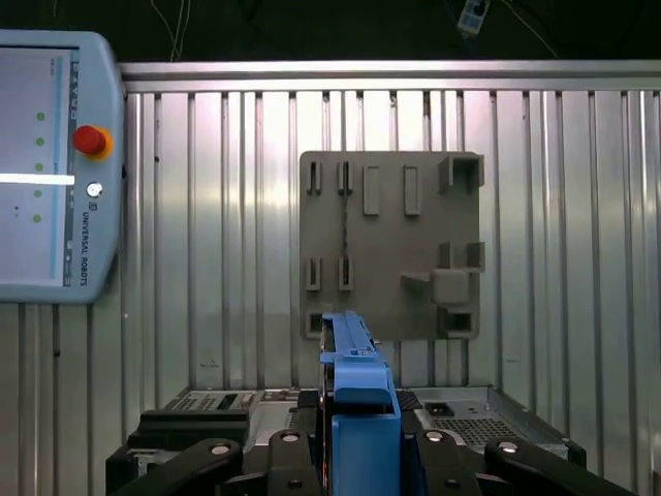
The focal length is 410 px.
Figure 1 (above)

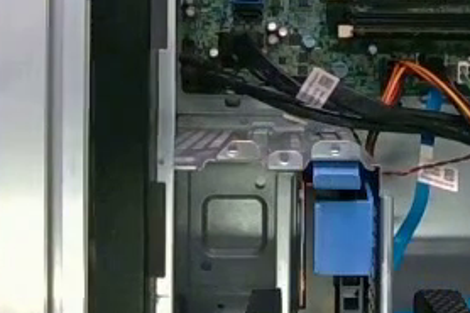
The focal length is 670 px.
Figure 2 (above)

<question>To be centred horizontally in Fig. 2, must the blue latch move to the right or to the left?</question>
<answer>left</answer>
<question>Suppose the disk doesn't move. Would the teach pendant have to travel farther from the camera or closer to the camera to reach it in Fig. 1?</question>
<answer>closer</answer>
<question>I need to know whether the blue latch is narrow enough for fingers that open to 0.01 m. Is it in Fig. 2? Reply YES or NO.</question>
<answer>NO</answer>
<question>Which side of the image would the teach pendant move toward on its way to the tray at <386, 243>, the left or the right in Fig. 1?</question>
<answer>right</answer>
